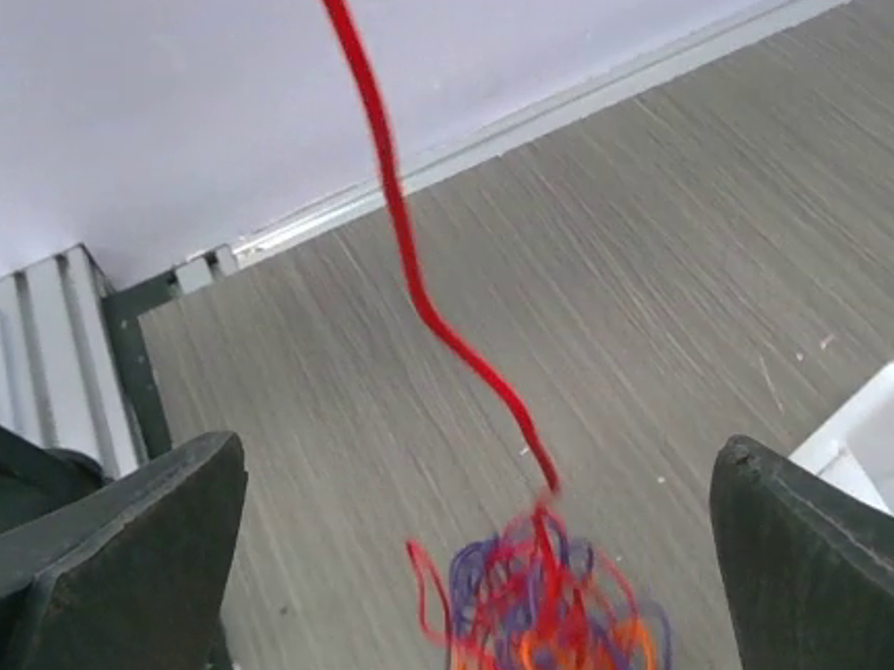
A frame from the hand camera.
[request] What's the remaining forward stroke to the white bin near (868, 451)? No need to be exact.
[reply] 12 cm
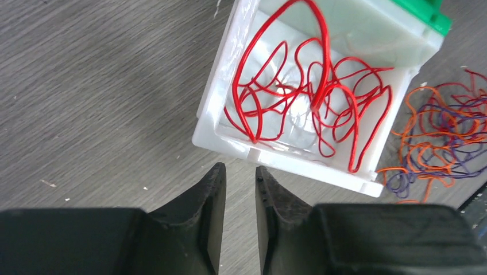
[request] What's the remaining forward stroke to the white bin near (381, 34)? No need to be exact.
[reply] 9 cm
